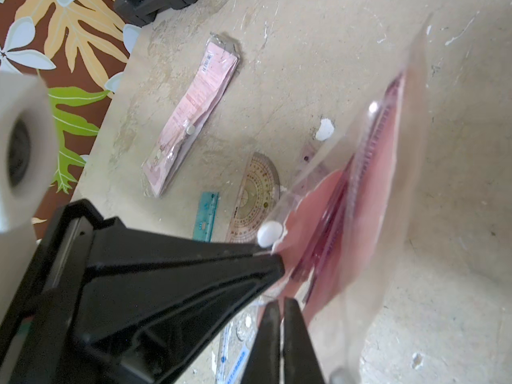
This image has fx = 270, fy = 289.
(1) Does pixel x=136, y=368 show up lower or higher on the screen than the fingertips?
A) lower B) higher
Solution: A
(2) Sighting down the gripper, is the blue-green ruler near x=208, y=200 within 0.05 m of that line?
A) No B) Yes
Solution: A
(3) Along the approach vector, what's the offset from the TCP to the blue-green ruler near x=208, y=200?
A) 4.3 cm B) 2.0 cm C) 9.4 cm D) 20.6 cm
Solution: D
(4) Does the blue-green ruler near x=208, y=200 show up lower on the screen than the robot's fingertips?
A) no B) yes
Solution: A
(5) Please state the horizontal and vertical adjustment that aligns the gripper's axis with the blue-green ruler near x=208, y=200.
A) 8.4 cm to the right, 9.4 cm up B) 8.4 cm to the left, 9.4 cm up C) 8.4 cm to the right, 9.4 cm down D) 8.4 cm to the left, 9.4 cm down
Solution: D
